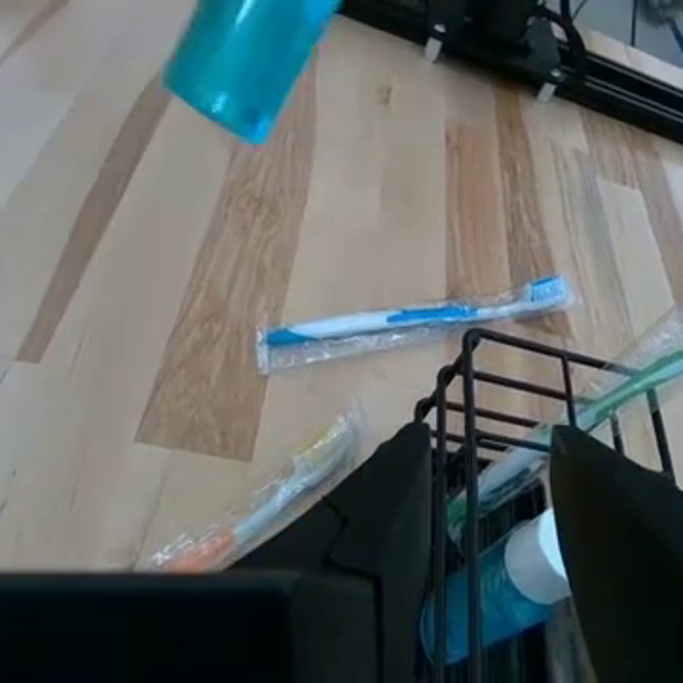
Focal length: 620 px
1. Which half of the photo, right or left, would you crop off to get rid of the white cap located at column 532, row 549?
Right
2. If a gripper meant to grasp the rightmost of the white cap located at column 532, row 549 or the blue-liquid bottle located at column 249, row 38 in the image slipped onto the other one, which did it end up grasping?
The blue-liquid bottle
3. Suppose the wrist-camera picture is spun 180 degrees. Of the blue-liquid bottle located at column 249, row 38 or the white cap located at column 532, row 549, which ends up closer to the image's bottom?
The blue-liquid bottle
